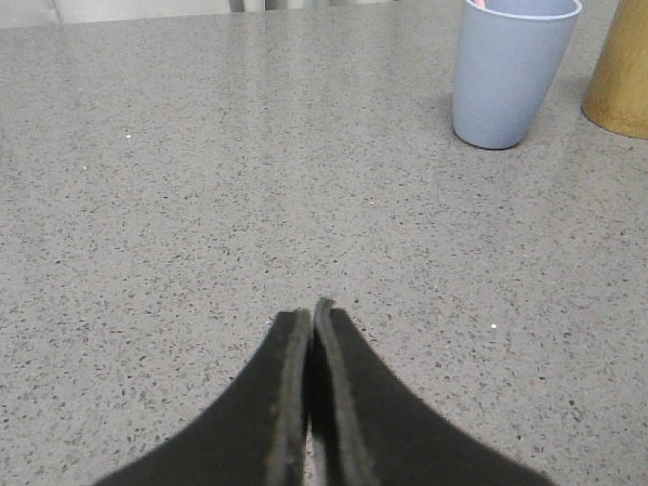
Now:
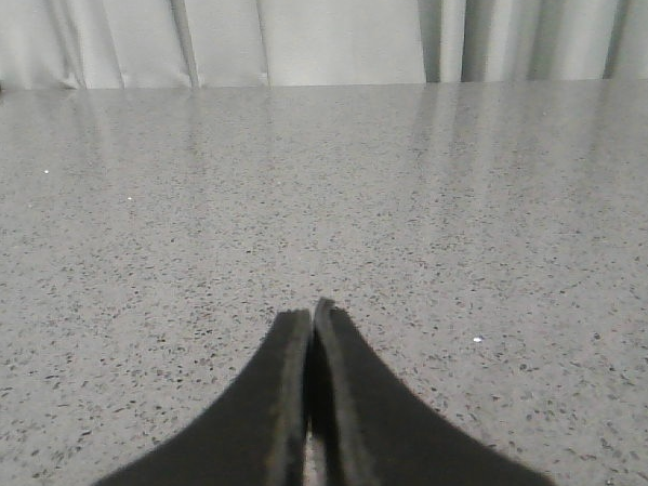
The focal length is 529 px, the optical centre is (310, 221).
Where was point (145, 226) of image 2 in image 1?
out of view
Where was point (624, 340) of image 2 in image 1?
[375, 301]
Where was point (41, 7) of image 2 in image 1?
out of view
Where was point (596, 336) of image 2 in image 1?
[356, 301]
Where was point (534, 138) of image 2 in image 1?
[327, 85]
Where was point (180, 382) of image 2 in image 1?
[7, 422]
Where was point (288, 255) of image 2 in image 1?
[99, 260]
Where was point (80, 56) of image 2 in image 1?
out of view
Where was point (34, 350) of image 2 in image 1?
out of view
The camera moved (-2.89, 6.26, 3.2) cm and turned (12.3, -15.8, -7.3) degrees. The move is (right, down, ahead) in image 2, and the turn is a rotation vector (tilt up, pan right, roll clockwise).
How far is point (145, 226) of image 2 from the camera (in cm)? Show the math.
In image 1: out of view, so can't triangulate
Depth ≈ 32.9 cm
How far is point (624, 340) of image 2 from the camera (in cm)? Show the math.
In image 1: (375, 301)
Lens distortion: small
Without the rotation = (375, 301) rotated by (-12.3, 15.8, 7.3) degrees = (521, 454)
Parallax in y = 454 - 340 = 114 px
Pixels from centre = 454 - 221 = 233 px
Depth = (focal length · move down - pixels from centre · move ahead) / parallax = (529 · 6.26 - 233 · 3.2) / 114 = (3311.54 - 745.6) / 114 = 2565.94 / 114 = 22.5 cm
